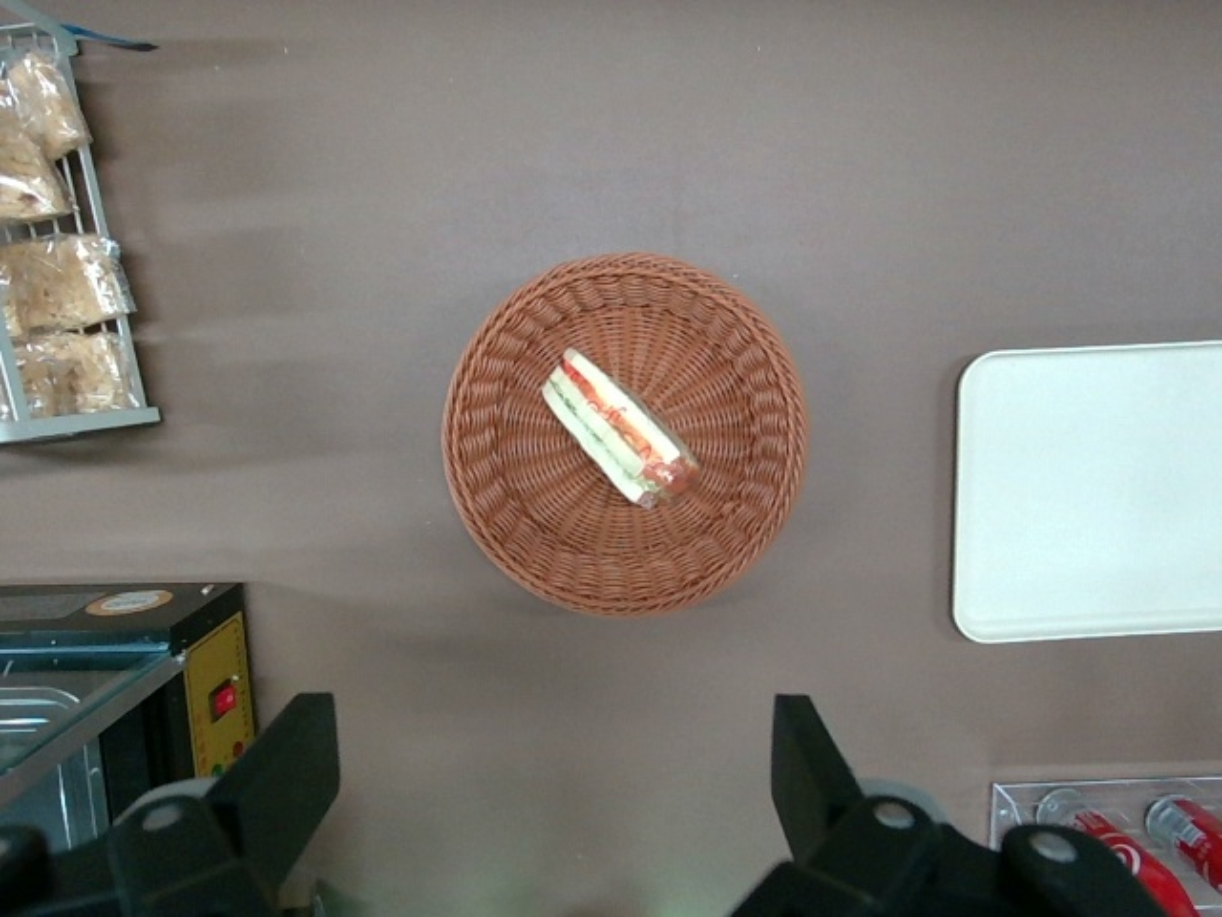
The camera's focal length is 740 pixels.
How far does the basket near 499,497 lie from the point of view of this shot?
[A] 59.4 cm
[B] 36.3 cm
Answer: A
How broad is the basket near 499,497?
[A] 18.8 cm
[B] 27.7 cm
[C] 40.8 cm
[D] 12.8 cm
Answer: B
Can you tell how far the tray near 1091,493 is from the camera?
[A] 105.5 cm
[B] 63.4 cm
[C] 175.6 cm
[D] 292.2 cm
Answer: B
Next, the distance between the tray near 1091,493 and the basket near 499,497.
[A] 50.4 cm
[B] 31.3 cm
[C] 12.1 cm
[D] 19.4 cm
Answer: A
